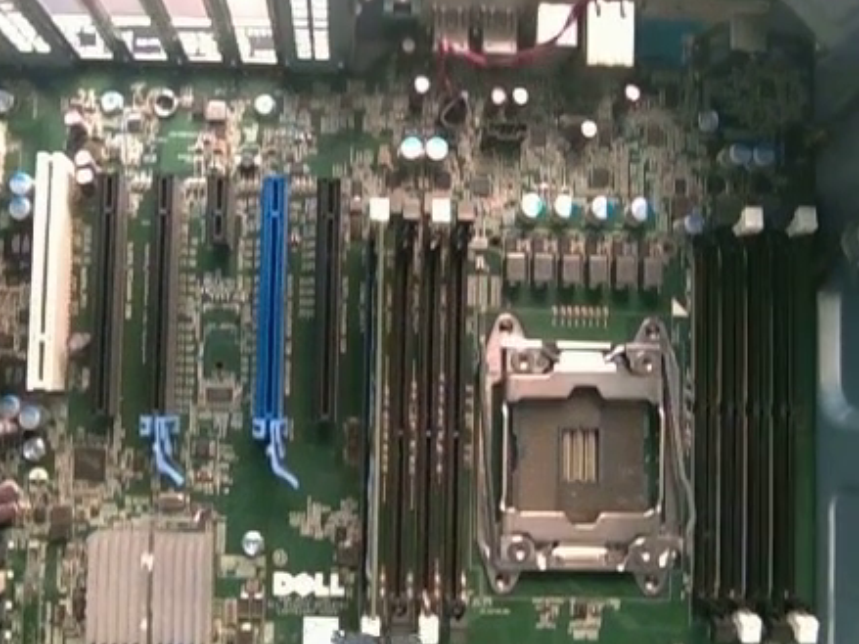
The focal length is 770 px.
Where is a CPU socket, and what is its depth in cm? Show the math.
Position in the image: (574, 423)
Edges: (578, 341), (578, 570)
Size in the image = 570 - 341 = 229 px
Actual size ~ 8.6 cm
Depth = focal length * actual size / size in the image = 770 * 8.6 / 229 = 28.9 cm
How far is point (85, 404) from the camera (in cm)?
29.2
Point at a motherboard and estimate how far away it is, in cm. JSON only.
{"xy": [427, 349], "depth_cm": 29.2}
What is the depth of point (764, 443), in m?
0.290
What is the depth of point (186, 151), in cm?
29.7
